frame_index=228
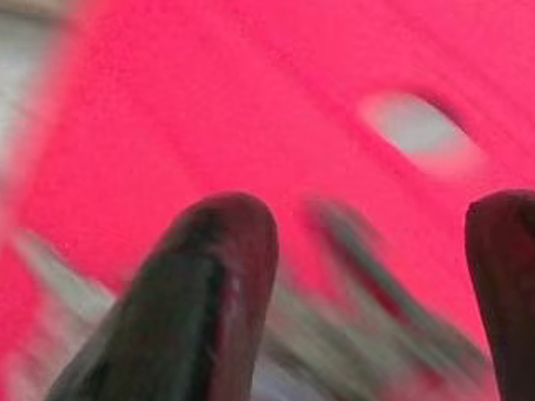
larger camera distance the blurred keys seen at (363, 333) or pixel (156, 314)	the blurred keys seen at (363, 333)
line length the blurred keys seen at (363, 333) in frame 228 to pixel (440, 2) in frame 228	13.7cm
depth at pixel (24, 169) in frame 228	23.0cm
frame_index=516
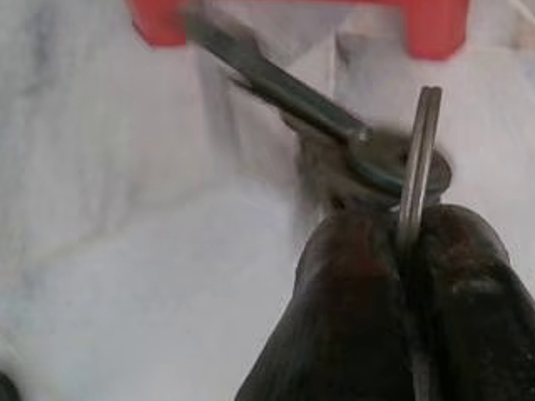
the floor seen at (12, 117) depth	72.7cm
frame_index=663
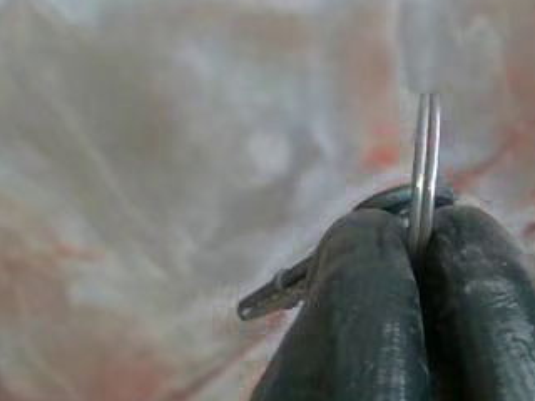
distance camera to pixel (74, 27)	23.5cm
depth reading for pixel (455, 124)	32.9cm
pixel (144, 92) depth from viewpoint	25.8cm
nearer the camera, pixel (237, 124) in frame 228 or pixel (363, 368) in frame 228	pixel (363, 368) in frame 228
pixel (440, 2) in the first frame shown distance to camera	25.3cm
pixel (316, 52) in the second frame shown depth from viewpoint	70.2cm
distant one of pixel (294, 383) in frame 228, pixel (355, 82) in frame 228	pixel (355, 82) in frame 228
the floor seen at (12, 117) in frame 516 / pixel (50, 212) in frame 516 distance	11.0cm
